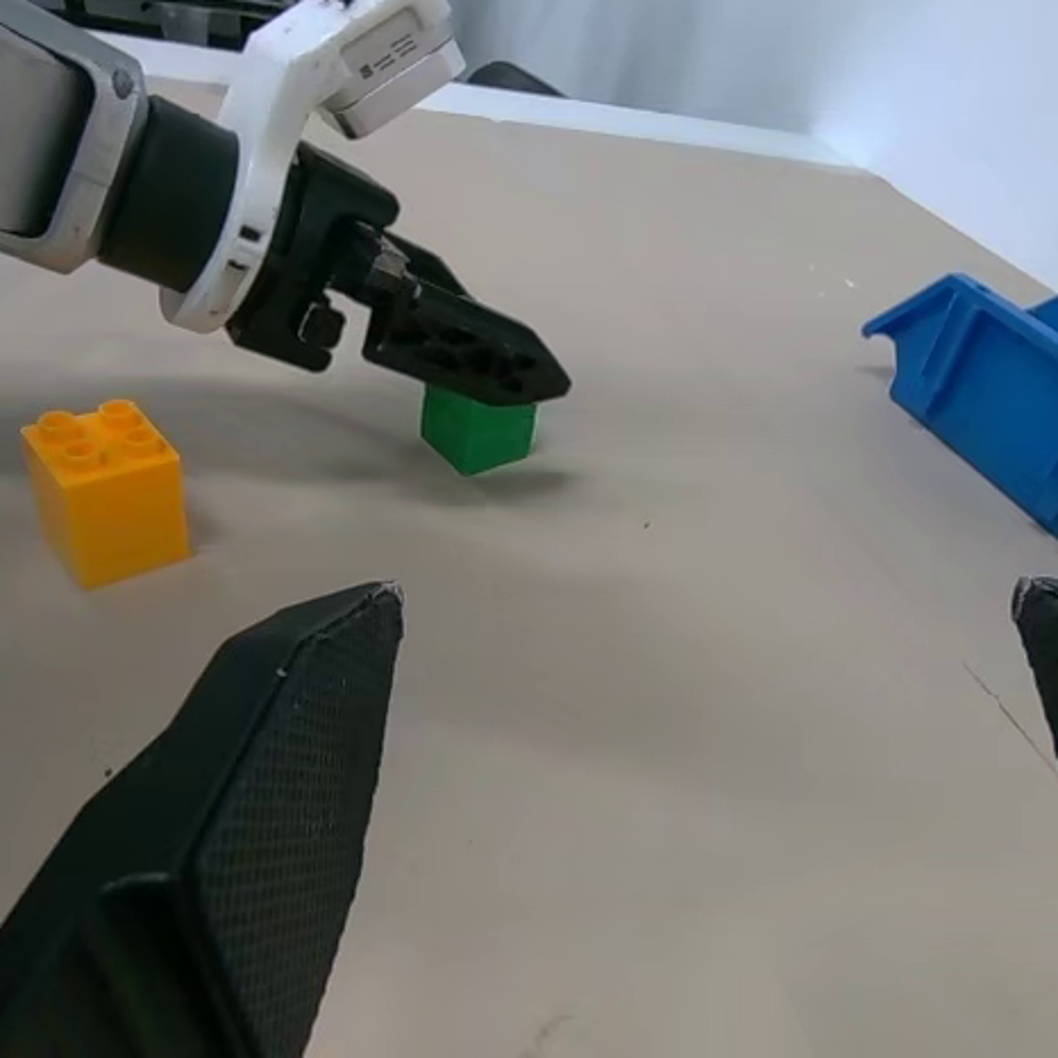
Q1. depth check: the green cube at (477, 434) vs the yellow cube at (103, 468), which is farther
Options: the green cube | the yellow cube
A1. the green cube

Q2. How long is the green cube at (477, 434)?
Options: 2.2 centimetres | 7.8 centimetres | 1.2 centimetres | 4.1 centimetres
A2. 4.1 centimetres

Q3. Planning a pinch grasp on the green cube at (477, 434): how wide is it?
Options: 2.6 centimetres | 1.2 centimetres
A3. 2.6 centimetres

Q4. Give your best guess for how wide the yellow cube at (103, 468) is.
Options: 4.1 centimetres | 2.5 centimetres
A4. 4.1 centimetres

Q5. Distance from the green cube at (477, 434) to the yellow cube at (103, 468)?
Options: 52.7 centimetres | 25.9 centimetres | 12.7 centimetres | 6.3 centimetres
A5. 12.7 centimetres

